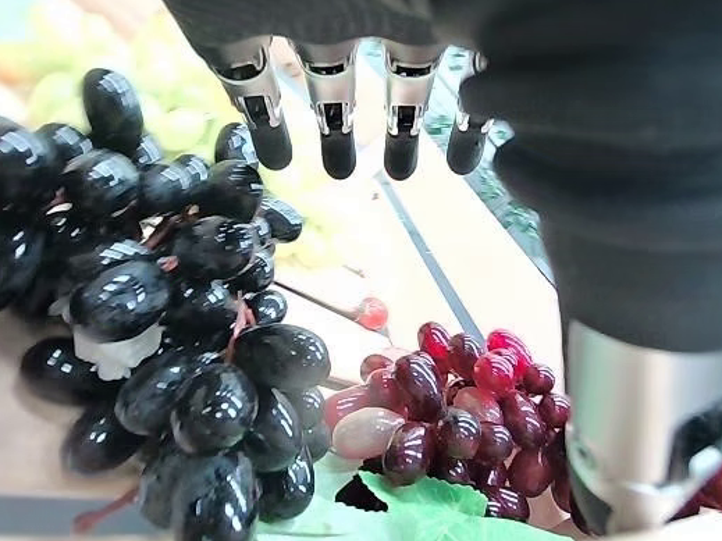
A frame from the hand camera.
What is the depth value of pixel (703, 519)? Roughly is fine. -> around 10 cm
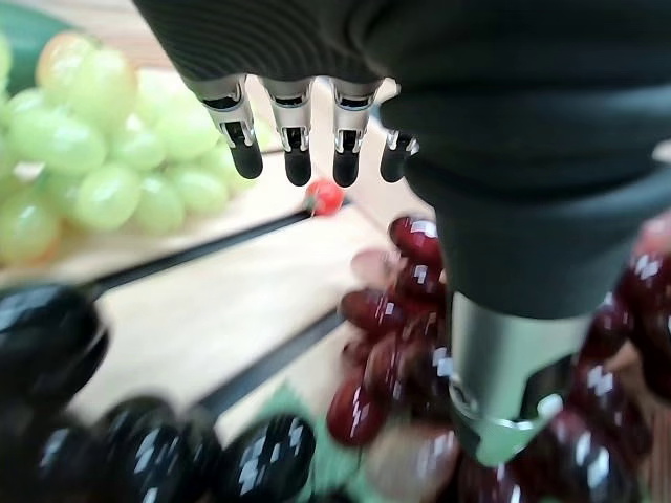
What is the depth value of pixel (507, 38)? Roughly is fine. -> around 4 cm
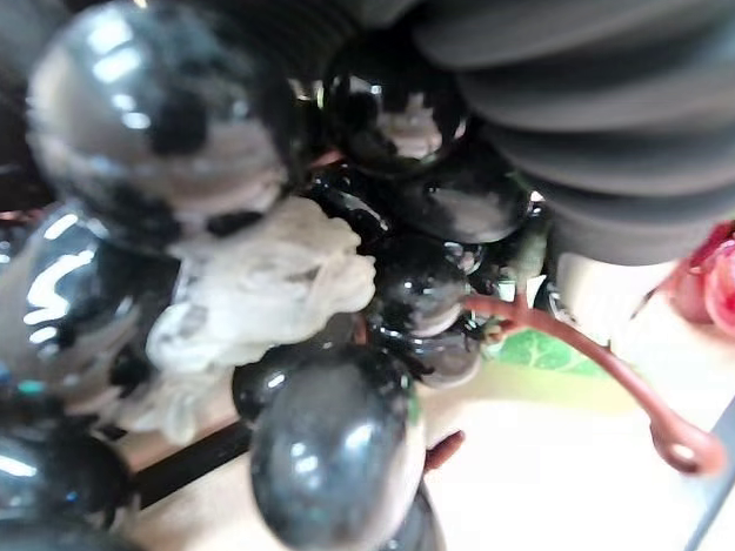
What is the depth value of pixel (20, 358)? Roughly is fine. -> around 7 cm
